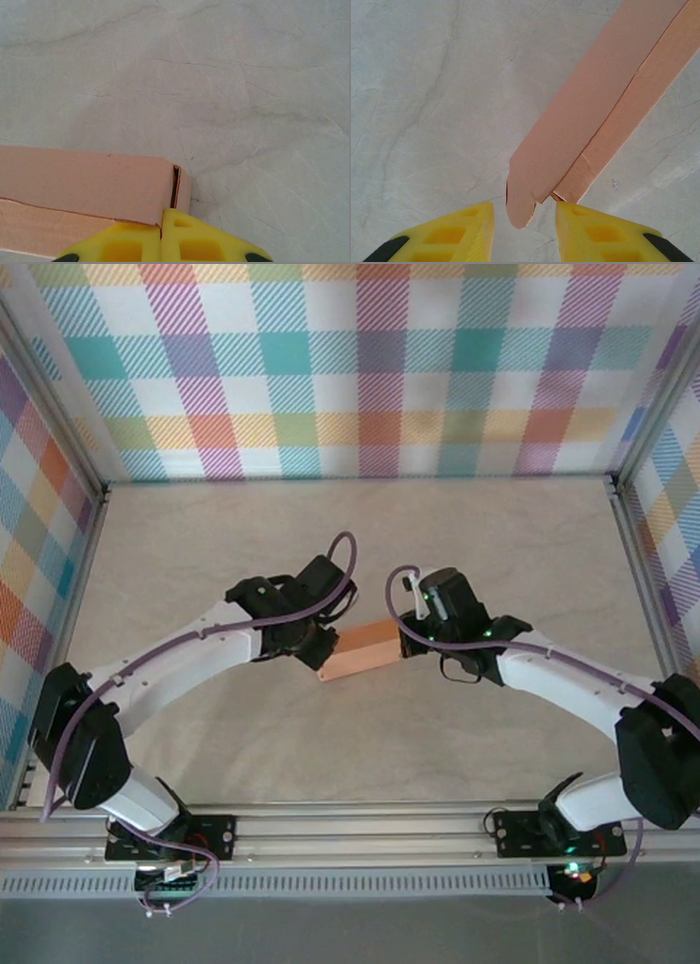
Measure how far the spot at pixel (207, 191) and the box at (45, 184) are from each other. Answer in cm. Roughly 13.2cm.
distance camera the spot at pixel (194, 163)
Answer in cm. Roughly 21.0cm.
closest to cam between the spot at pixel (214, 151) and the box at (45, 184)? The box at (45, 184).
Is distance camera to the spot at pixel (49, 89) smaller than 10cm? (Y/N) N.
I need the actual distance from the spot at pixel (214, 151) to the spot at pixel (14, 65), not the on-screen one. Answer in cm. Roughly 22.5cm.
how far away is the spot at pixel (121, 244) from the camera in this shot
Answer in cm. Roughly 7.1cm.
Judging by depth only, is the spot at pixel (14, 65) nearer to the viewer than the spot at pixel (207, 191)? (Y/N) N.
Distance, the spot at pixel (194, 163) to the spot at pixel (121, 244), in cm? Roughly 14.2cm.
